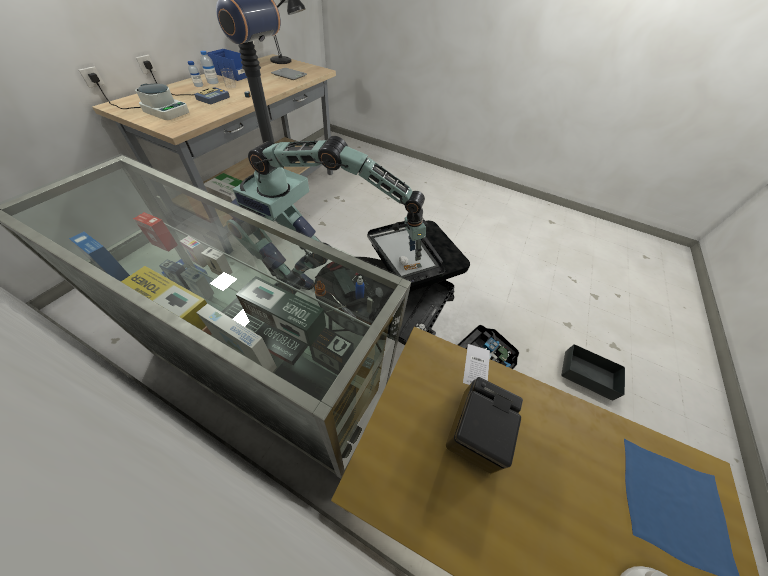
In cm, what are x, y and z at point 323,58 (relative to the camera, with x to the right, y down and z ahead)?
(-64.0, -242.9, 310.8)

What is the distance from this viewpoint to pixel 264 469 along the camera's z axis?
1334 millimetres

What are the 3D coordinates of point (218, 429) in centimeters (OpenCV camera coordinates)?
(-83.8, 71.7, 148.7)

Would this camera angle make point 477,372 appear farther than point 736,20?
No

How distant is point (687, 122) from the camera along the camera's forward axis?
2199 mm

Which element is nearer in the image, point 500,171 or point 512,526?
point 512,526

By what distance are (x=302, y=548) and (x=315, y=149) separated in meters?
1.108

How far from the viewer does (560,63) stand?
7.569 ft

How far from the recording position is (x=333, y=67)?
3.154 m

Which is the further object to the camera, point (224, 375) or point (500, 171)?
point (500, 171)

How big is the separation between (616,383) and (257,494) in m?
2.107

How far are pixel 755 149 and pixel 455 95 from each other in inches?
89.63

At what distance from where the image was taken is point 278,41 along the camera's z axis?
2560 millimetres

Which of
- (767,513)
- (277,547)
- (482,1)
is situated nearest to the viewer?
(277,547)

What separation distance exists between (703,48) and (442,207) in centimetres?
195.9

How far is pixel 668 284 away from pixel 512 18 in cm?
244.4

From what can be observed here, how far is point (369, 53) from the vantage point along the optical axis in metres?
2.898

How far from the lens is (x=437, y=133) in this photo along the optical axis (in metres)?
3.107

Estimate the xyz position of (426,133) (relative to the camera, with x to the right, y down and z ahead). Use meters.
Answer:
(0.458, -1.664, 3.161)

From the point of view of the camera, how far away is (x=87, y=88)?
5.360 feet

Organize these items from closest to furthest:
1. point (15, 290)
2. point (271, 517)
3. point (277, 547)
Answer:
point (277, 547)
point (271, 517)
point (15, 290)

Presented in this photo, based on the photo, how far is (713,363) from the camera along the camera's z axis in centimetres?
194.8

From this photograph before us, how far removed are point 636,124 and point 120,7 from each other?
3.546 metres
